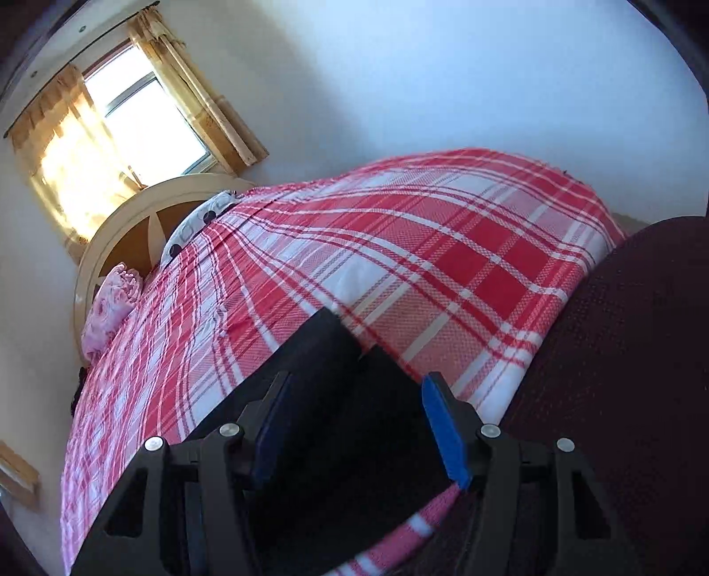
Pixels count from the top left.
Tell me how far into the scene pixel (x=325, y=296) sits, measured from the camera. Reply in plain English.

Close to 22.6 centimeters.

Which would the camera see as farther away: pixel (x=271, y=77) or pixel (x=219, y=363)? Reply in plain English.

Pixel (x=271, y=77), I'd say.

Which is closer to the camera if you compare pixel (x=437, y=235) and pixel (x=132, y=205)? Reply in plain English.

Looks like pixel (x=437, y=235).

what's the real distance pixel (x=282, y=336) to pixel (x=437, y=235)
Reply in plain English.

Straight line: 15.5 centimeters.

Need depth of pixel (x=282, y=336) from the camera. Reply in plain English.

I'd estimate 21.6 centimeters.

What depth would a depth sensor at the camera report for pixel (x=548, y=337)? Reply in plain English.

That's 14.3 centimeters.

